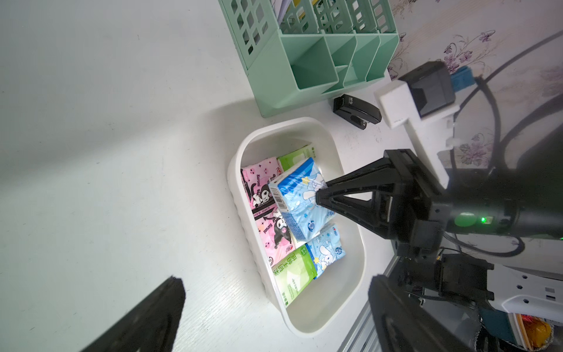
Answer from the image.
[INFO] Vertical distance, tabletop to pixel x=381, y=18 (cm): 7.3
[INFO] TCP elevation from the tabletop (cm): 17.8
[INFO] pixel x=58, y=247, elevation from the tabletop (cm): 0.0
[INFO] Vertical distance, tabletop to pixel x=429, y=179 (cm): 19.1
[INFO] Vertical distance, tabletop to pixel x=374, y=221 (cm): 14.3
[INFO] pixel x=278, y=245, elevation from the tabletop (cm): 3.4
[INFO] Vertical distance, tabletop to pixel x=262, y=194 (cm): 3.6
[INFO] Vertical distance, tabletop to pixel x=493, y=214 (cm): 21.8
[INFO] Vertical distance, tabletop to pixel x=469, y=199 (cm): 20.6
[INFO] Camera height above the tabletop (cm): 26.3
